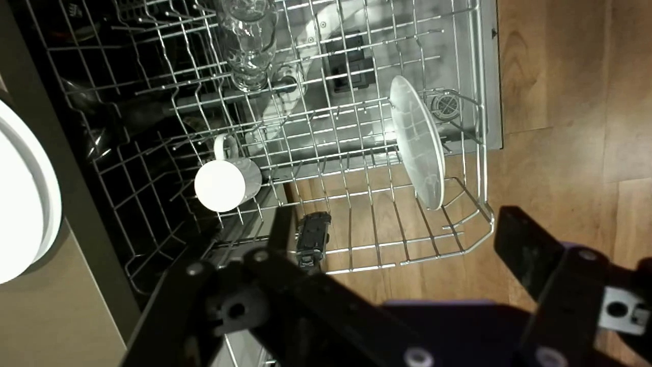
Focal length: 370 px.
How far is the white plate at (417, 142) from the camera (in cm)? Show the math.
Real span ≈ 19.3 cm
Edges: (401, 75), (437, 209)
Span in the image = √((437 - 401)² + (209 - 75)²) = 139 px
Distance from the camera = focal length · real span / span in the image = 370 · 19.3 / 139 = 51.4 cm
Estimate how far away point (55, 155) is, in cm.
36.2
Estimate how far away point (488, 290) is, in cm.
141.7
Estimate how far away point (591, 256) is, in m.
0.115
